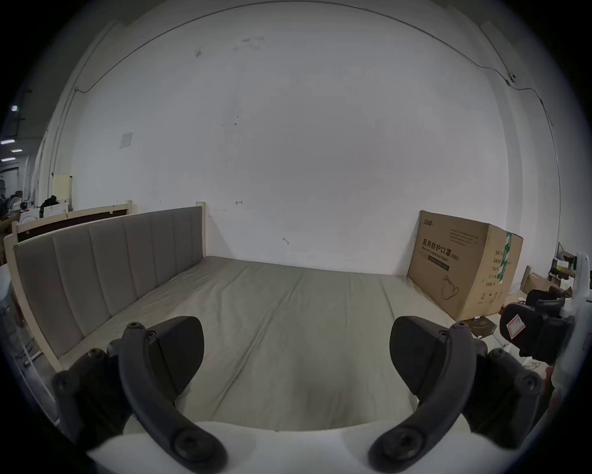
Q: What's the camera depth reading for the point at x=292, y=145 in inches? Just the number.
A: 39.5
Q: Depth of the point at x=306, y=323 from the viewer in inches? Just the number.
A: 23.8
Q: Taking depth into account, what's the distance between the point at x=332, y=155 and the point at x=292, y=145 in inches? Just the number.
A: 10.2
